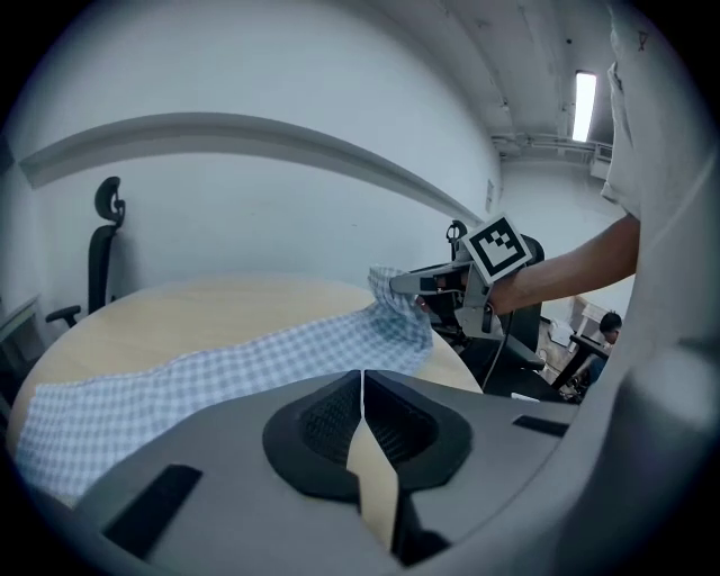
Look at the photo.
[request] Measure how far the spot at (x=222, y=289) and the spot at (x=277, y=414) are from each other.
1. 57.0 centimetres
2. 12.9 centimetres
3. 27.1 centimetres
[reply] 1
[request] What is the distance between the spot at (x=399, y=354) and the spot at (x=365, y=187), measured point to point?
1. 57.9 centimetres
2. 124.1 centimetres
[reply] 2
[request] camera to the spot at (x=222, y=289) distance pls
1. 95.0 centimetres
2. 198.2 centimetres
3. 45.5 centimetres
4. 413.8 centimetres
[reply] 3
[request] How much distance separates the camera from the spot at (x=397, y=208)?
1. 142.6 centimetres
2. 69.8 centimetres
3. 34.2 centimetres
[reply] 1
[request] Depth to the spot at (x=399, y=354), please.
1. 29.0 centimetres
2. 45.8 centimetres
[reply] 1
